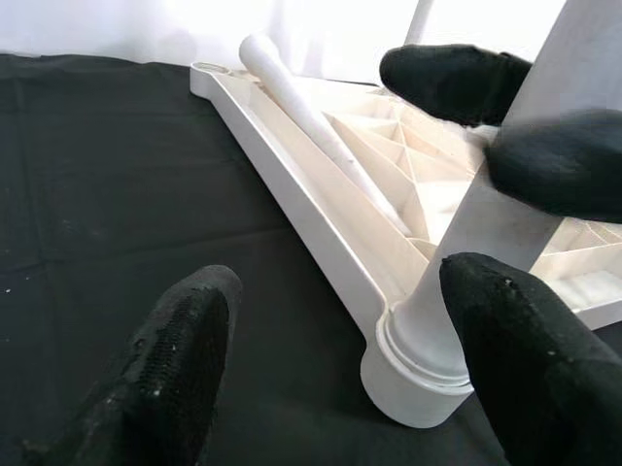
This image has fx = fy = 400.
The surface at x=183, y=16 or the surface at x=27, y=294: which one is farther away from the camera?
Answer:
surface at x=183, y=16
Let me know the depth of the surface at x=474, y=200. Measure in mm. Leave out the unit.
Answer:
140
Kindly provide the distance between the surface at x=15, y=208 and the surface at x=310, y=377. Measure in mm. Leave out the unit.
Answer:
225
Find the depth of the surface at x=67, y=171. Measure in mm. Leave out the unit.
Answer:
312
What distance separates the surface at x=55, y=365 from the camera? Measure in mm. Leave out the unit.
Answer:
183
What's the range from the camera to the surface at x=310, y=377? Measure in mm. Leave out the unit.
Answer:
211
